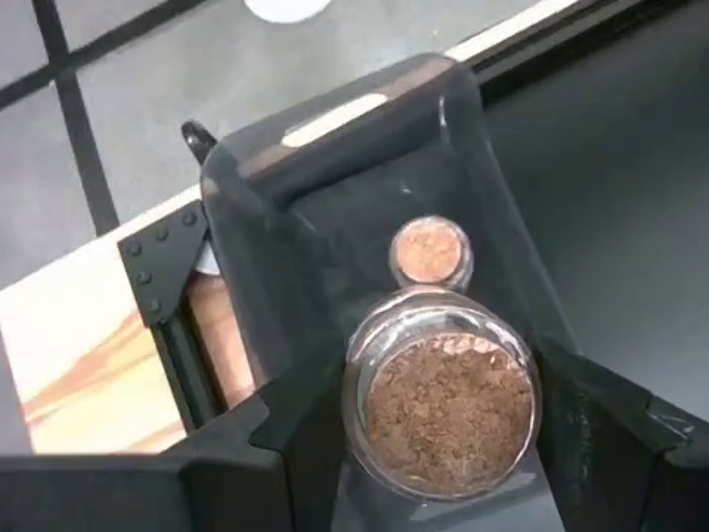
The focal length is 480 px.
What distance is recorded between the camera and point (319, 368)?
86mm

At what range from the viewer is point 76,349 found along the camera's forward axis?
1.088ft

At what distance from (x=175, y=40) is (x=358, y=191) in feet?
4.528

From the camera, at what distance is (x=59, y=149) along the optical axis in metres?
1.463

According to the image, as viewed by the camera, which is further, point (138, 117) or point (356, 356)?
point (138, 117)

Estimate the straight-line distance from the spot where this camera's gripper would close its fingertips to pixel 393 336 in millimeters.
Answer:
28

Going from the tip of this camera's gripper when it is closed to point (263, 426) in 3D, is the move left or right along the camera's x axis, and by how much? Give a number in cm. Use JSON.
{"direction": "left", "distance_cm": 3.2}

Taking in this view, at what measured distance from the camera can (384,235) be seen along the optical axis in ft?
0.965

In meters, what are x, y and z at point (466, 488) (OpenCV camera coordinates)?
(0.019, 0.038, 0.081)

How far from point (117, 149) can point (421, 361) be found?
1535mm

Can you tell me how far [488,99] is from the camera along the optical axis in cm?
28.8

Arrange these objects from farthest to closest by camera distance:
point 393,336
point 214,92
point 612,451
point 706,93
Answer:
1. point 214,92
2. point 706,93
3. point 393,336
4. point 612,451

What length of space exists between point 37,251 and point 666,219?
1.579 metres

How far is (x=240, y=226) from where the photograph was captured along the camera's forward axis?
27.3 centimetres

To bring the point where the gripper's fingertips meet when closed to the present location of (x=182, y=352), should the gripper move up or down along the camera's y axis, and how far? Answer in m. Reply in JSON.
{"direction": "down", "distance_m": 0.031}

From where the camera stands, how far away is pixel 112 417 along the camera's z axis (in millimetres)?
316

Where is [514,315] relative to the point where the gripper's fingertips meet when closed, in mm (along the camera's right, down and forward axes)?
(72, 8, 160)

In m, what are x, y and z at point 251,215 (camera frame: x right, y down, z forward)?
(-0.058, -0.029, 0.280)

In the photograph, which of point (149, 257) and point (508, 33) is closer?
point (508, 33)

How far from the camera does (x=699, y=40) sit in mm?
268

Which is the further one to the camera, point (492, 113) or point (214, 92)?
point (214, 92)

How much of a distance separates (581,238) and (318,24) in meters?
1.260

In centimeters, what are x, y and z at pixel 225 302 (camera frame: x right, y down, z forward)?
(-8.0, 2.3, 30.6)

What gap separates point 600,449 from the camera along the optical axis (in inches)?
2.62

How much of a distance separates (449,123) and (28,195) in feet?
5.073

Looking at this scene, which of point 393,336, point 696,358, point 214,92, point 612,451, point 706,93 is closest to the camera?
point 612,451
